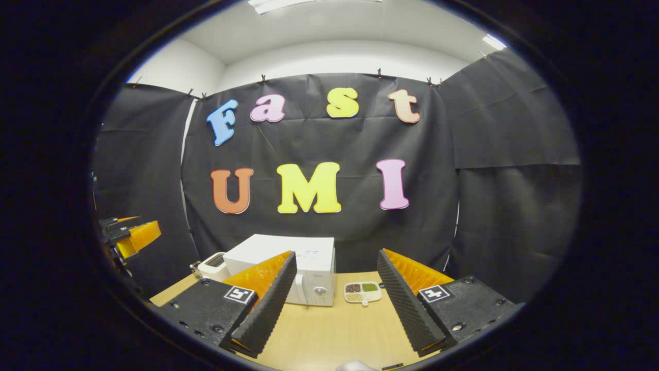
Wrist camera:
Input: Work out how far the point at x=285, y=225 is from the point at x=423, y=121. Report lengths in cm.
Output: 103.0cm.
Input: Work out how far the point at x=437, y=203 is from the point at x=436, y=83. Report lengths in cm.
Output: 93.5cm.
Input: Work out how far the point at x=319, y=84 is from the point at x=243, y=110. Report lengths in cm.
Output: 50.2cm.
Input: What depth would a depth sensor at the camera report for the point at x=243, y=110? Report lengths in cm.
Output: 78.5cm.
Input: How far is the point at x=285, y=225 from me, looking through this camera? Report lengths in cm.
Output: 84.4cm.
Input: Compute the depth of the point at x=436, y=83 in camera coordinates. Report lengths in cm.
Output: 71.8cm.
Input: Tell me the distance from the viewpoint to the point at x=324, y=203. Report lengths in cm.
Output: 86.1cm.
